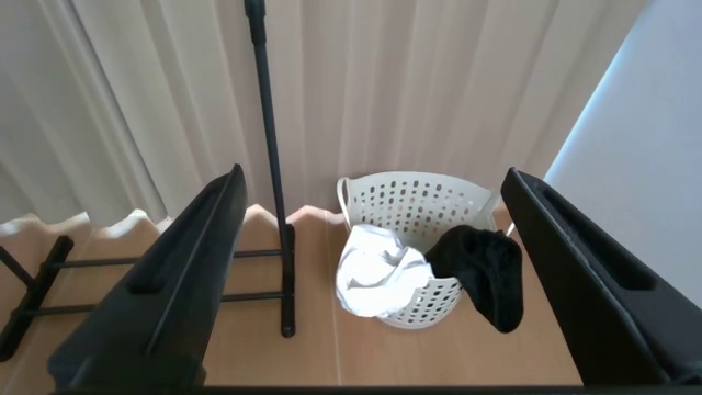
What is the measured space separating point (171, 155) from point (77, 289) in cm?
50.9

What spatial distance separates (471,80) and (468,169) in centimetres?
37.3

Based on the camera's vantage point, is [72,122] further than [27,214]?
No

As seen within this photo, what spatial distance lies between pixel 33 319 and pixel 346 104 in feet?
3.634

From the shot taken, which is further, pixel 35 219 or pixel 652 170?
pixel 35 219

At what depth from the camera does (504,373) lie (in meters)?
0.997

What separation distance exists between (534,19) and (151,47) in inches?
39.61

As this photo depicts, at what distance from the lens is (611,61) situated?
3.442 ft

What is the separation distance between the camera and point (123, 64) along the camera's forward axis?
2.948 ft

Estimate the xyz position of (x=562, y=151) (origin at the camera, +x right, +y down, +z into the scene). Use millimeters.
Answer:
(768, -167, 1290)

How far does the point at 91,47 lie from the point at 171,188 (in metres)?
0.480

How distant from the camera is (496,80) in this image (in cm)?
107.7

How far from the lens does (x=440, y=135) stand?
1.210 m

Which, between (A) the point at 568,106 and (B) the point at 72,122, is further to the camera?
(A) the point at 568,106

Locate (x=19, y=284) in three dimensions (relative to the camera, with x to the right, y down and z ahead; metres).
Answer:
(-1.031, 0.270, 1.106)

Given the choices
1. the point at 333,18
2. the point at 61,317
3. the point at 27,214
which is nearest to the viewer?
the point at 333,18

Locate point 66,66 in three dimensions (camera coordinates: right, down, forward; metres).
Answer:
(-0.723, -0.336, 0.903)

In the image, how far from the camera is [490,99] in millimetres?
1125

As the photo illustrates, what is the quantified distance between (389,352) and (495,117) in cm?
80.8

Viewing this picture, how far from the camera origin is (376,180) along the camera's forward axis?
1071 millimetres

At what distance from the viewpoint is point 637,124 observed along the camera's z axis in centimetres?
99.1

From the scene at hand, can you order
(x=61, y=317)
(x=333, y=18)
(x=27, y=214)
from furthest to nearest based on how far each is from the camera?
1. (x=27, y=214)
2. (x=61, y=317)
3. (x=333, y=18)

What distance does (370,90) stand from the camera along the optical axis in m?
1.065
